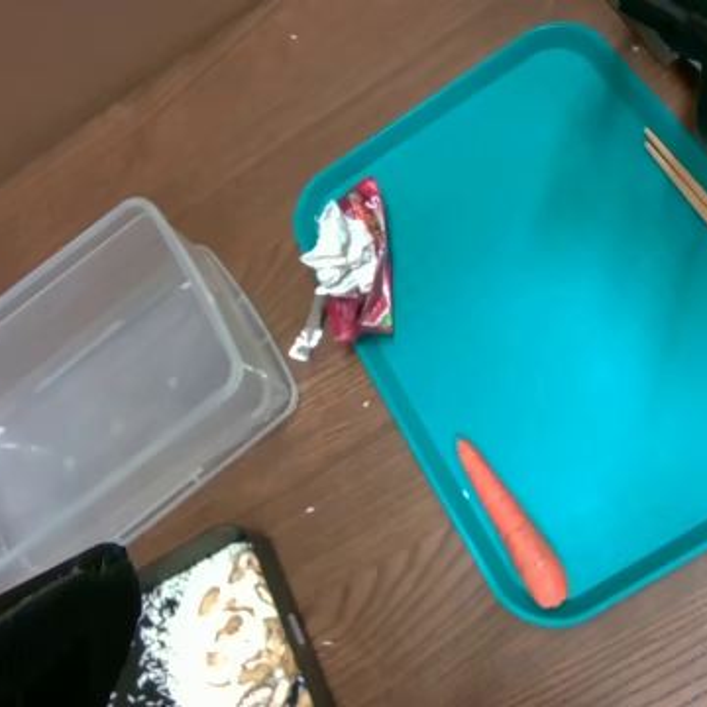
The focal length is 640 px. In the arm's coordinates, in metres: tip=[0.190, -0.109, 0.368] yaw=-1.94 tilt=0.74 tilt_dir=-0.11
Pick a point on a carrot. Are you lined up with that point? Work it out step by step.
Carrot: pixel (533, 558)
Spot straight below the gripper: (556, 535)
Offset right in the picture ≈ -0.014 m
Offset up in the picture ≈ -0.015 m
Picture right, in the arm's axes = (cos(yaw), sin(yaw)) = (cos(-1.94), sin(-1.94)) = (-0.361, -0.933)
Picture up, in the arm's axes = (-sin(yaw), cos(yaw)) = (0.933, -0.361)
Move = offset right × picture right + offset up × picture up = -0.014 × (-0.361, -0.933) + (-0.015) × (0.933, -0.361) = (-0.009, 0.018) m
Goal = tip + move = (0.190, -0.109) + (-0.009, 0.018) = (0.181, -0.091) m
Length of the move = √((-0.009)² + 0.018²) = 0.02012 m
Lined up (within 0.02 m)? 0.02012 ≥ 0.02, so no
